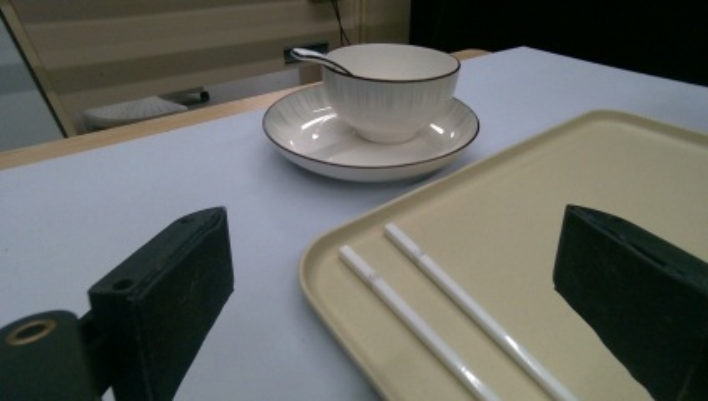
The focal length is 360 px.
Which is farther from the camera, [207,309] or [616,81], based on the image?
[616,81]

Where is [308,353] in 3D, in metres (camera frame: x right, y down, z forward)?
(-0.021, 0.069, 0.165)

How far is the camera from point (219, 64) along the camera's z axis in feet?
4.267

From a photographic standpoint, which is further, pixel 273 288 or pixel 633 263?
pixel 273 288

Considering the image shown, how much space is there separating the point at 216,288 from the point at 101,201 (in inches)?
9.22

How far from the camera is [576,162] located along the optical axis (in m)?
0.302

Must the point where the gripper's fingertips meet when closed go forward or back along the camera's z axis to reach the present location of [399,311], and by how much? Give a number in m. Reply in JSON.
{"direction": "forward", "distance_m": 0.064}

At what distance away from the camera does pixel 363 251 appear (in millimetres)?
214

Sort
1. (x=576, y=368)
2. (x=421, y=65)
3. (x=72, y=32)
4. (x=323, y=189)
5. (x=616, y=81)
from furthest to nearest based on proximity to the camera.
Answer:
1. (x=72, y=32)
2. (x=616, y=81)
3. (x=421, y=65)
4. (x=323, y=189)
5. (x=576, y=368)

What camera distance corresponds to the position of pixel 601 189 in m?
0.270

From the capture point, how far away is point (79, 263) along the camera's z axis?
0.690 feet

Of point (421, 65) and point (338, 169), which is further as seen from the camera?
point (421, 65)

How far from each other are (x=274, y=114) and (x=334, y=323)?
21.3 centimetres

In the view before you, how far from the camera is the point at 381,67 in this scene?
34.0 centimetres

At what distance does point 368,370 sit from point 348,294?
0.048 metres

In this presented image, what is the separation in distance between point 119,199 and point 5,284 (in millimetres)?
82

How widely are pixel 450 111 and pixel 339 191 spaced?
0.461ft

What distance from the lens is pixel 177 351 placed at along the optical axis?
6.8 centimetres

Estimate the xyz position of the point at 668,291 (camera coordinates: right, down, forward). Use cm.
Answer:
(5.6, 1.6, 6.4)

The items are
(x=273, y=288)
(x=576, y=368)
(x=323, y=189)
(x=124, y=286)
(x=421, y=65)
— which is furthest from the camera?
(x=421, y=65)

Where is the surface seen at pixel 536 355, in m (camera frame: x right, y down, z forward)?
(0.082, 0.070, 0.162)

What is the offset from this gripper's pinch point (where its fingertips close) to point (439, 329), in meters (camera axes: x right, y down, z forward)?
(0.031, 0.054, 0.060)

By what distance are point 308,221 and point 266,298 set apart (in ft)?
0.213

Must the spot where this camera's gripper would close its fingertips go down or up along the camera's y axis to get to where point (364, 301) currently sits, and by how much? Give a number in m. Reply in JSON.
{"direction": "down", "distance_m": 0.044}

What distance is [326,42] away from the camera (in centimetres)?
147.6

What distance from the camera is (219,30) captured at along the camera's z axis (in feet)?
4.057

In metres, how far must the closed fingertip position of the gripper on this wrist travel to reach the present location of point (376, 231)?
0.114
